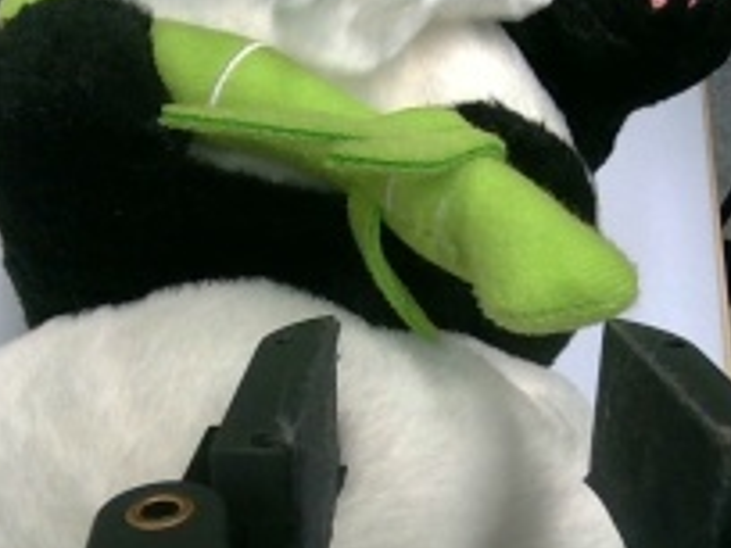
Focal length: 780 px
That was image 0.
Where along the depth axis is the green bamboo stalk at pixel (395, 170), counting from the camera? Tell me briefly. Depth: 11.2 cm.
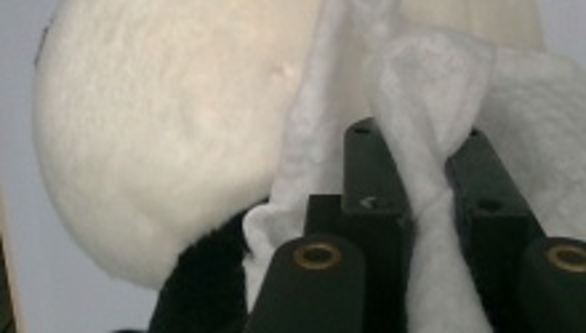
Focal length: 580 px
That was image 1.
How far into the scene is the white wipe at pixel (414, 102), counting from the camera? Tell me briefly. Somewhere near 10.0 cm.
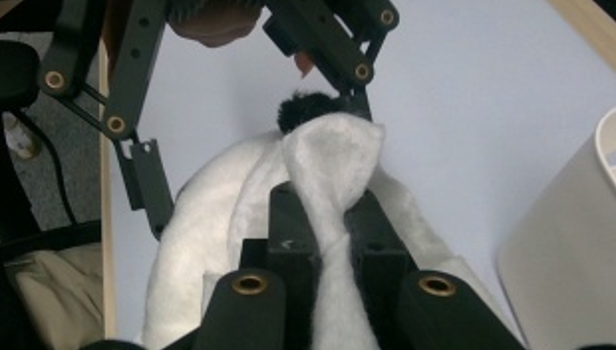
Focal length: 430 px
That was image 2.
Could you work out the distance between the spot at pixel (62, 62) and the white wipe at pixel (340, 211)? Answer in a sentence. I get 9.8 cm.
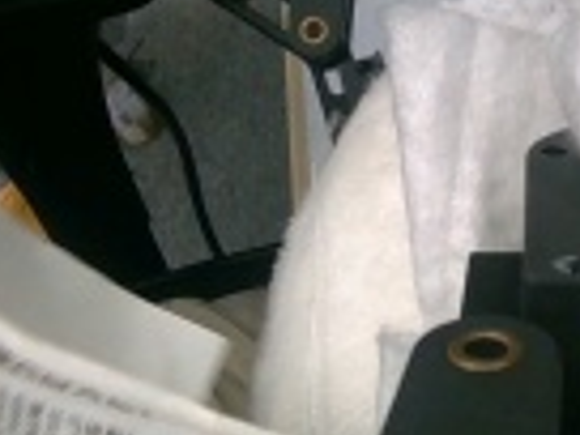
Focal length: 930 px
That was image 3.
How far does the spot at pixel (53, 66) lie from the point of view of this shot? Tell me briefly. 54.0 cm, roughly.
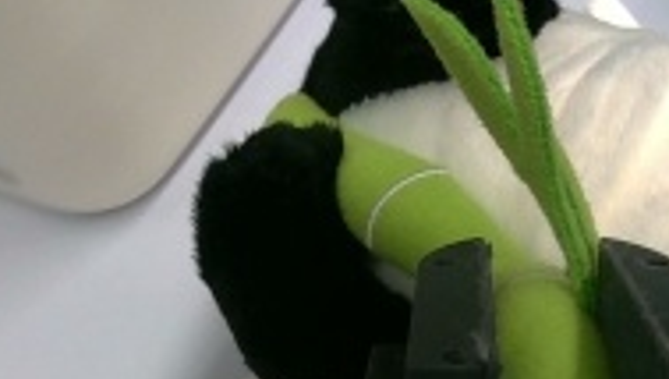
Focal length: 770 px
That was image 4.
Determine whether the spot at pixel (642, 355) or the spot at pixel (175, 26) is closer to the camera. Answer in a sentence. The spot at pixel (642, 355) is closest.
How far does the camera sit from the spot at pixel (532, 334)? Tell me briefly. Looks like 9.3 cm.
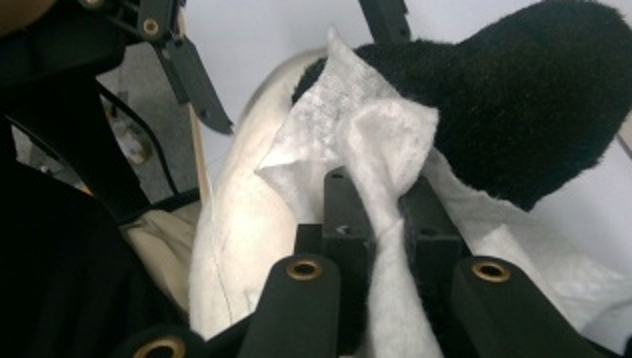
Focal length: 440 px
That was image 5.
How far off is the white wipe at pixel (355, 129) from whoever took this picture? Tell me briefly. Estimated at 8.9 cm.
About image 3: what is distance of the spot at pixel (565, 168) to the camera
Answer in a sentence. Its depth is about 9.1 cm.
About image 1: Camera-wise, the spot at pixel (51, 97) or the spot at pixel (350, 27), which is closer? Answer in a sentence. That would be the spot at pixel (350, 27).
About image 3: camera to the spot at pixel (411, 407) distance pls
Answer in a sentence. The camera is 6.5 cm from the spot at pixel (411, 407).
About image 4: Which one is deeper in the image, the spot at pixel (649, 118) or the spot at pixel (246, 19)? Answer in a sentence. It's the spot at pixel (246, 19).
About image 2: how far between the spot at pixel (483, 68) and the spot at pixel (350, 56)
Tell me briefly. ~35.4 cm
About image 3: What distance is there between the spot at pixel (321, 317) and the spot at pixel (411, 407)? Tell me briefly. Around 6.4 cm.
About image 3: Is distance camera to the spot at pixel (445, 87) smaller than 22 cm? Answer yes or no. yes
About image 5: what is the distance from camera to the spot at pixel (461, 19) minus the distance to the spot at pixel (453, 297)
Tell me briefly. By about 30.9 cm.
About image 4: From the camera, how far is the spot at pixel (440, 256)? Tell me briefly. Approximately 10.4 cm.
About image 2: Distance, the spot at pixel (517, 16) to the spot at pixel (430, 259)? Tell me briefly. About 50.7 cm apart.
